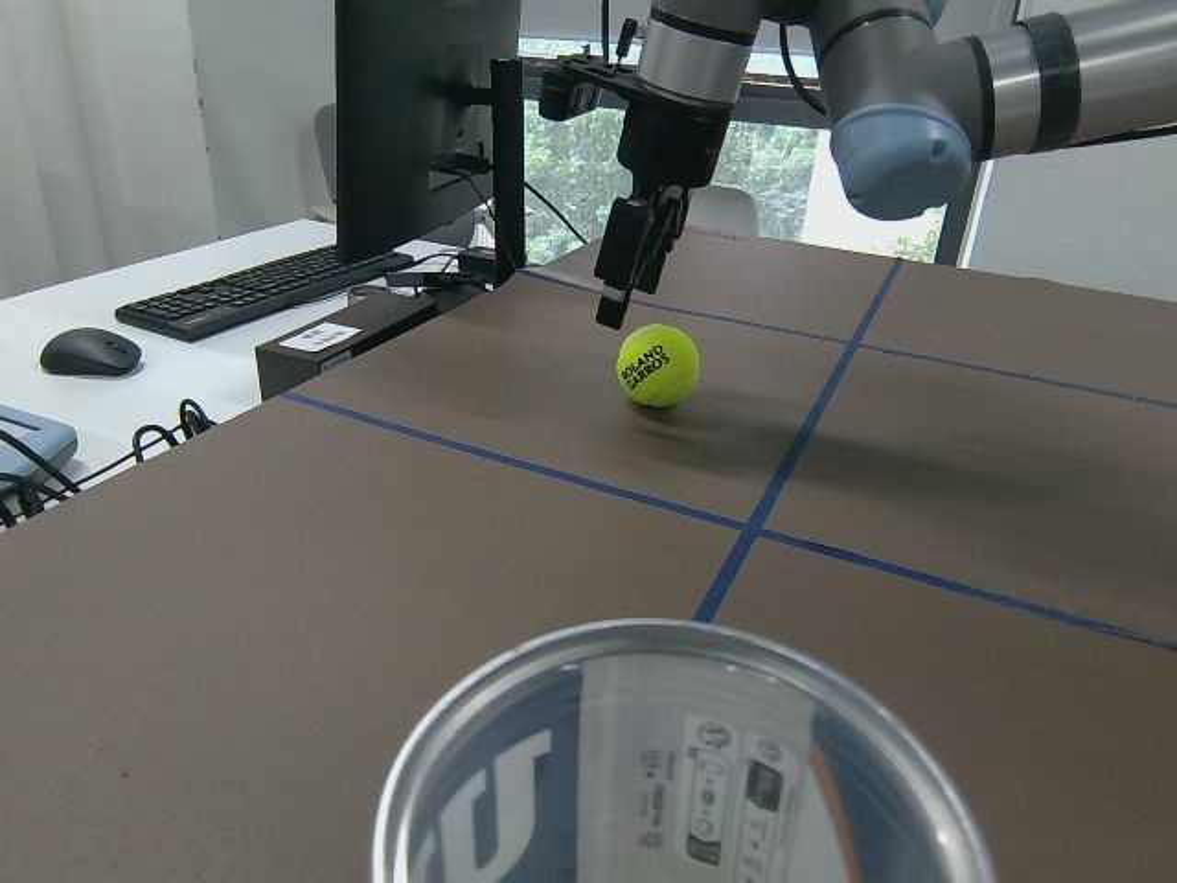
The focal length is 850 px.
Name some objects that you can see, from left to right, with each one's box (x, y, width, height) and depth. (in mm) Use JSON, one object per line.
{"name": "blue-gray device", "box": [0, 405, 77, 90], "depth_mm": 762}
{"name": "black computer mouse", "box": [40, 327, 102, 48], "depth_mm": 953}
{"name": "black keyboard", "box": [114, 245, 298, 97], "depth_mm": 1100}
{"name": "black box", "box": [256, 292, 182, 107], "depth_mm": 872}
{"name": "black monitor", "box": [335, 0, 187, 265], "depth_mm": 983}
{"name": "yellow tennis ball", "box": [616, 324, 83, 84], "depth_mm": 686}

